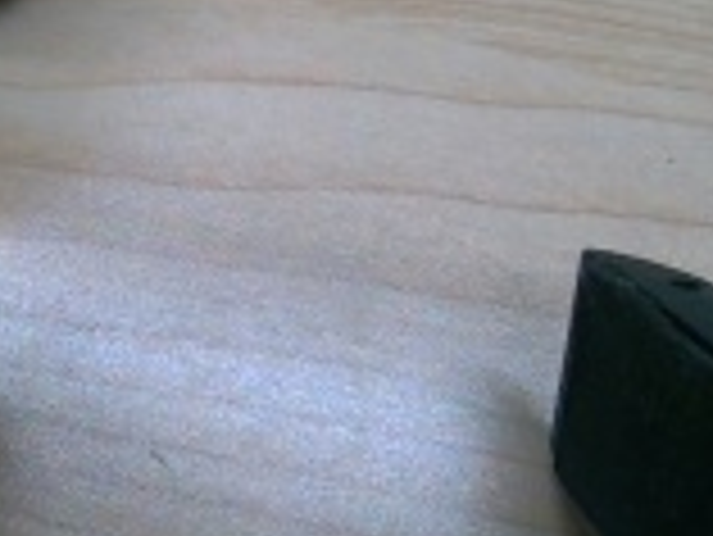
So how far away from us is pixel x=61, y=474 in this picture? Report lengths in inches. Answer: 3.9
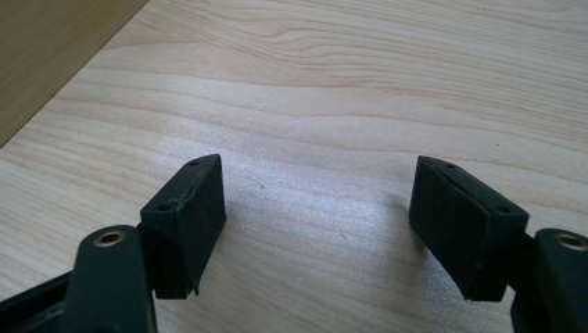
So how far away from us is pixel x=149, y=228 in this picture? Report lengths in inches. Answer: 2.5
